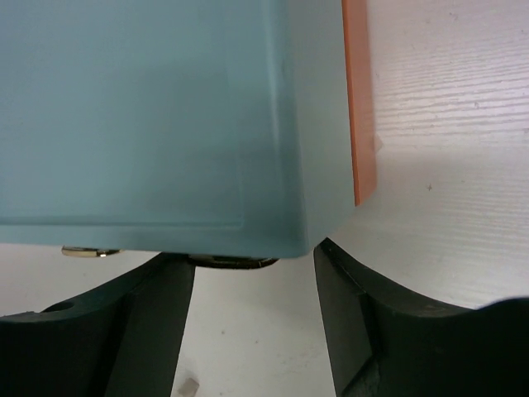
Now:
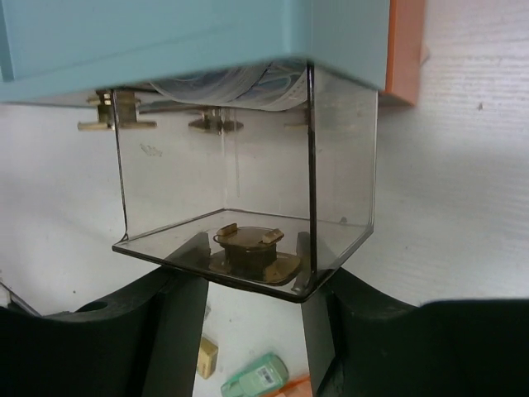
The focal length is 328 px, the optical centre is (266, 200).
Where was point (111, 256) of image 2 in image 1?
hidden
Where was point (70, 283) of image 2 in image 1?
hidden
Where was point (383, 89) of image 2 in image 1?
[353, 207]
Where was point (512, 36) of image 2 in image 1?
[446, 130]
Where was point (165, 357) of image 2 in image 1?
on the gripper
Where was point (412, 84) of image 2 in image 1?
[371, 175]
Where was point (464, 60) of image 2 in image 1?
[412, 148]
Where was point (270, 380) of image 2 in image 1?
out of view
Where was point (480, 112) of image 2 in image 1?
[430, 190]
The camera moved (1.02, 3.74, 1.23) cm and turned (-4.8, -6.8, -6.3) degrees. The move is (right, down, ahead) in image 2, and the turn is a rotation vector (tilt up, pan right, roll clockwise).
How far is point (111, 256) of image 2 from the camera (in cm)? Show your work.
Same point in image 1: hidden, so can't triangulate
Depth by eye ~ 40.3 cm
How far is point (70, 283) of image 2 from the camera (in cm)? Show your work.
Same point in image 1: hidden, so can't triangulate
Depth by eye ~ 48.0 cm
